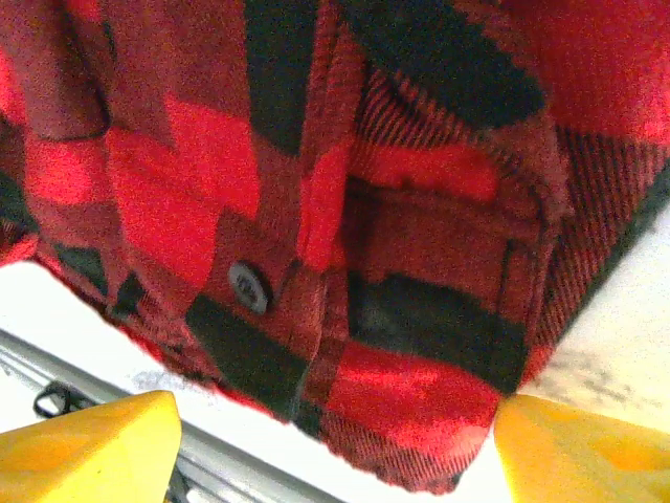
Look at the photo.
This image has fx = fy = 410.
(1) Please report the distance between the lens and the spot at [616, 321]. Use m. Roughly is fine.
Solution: 0.07
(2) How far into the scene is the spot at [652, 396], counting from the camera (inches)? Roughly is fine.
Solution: 3
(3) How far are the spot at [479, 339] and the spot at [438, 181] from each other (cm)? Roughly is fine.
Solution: 3
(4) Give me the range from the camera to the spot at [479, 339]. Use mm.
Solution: 79
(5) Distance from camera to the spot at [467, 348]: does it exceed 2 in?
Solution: yes
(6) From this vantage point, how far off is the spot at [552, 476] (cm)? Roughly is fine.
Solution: 7
